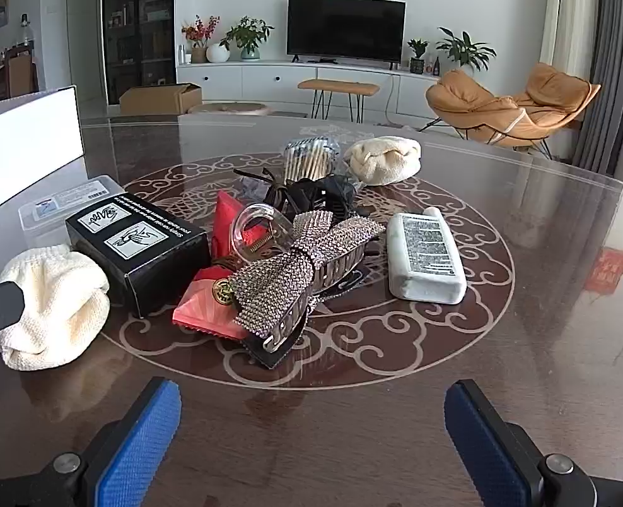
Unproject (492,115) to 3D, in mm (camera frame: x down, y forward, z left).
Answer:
(-658, 1608, -847)

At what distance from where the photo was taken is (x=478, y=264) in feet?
0.894

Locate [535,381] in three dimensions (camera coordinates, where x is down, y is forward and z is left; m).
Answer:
(0.067, 0.177, -0.122)

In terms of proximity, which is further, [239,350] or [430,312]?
[430,312]

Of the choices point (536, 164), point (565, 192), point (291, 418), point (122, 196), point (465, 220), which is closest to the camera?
point (291, 418)

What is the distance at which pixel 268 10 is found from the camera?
2.697 m

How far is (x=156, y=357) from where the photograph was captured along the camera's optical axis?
0.184m

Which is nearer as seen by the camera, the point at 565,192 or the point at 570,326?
the point at 570,326

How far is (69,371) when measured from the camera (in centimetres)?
16.9

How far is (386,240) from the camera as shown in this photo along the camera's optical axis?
292mm

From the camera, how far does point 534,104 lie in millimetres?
1852

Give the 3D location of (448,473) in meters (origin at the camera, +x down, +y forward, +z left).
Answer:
(0.091, 0.136, -0.058)

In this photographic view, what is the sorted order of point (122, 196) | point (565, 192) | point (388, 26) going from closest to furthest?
1. point (122, 196)
2. point (565, 192)
3. point (388, 26)

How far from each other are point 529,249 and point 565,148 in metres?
2.828

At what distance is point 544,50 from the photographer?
2183mm

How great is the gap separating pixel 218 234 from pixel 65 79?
16.479 feet

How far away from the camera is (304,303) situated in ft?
0.559

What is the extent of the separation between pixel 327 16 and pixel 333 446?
3.120 meters

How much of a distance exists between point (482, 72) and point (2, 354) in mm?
3205

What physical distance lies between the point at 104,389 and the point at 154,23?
11.836ft

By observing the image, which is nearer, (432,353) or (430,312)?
(432,353)

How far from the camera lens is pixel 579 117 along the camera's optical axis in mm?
2194

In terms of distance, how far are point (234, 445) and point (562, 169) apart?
61.6cm
